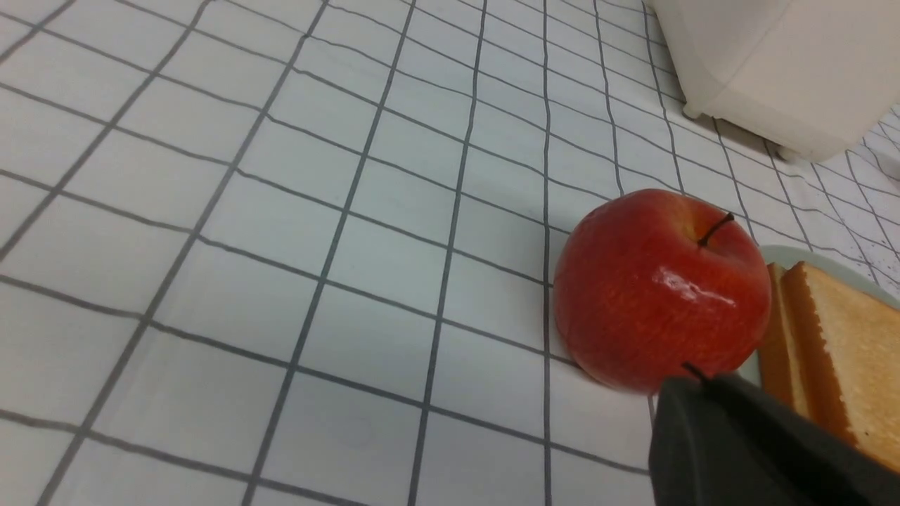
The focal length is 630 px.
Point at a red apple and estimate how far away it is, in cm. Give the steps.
Position in the image: (660, 289)
Edges: (555, 319), (763, 258)
Size in pixels = √((763 - 555)² + (319 - 258)²) = 217 px
True size ≈ 7.9 cm
Depth = focal length · true size / size in pixels = 630 · 7.9 / 217 = 22.9 cm
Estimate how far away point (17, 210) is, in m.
0.205
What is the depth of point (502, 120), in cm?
35.5
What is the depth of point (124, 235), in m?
0.214
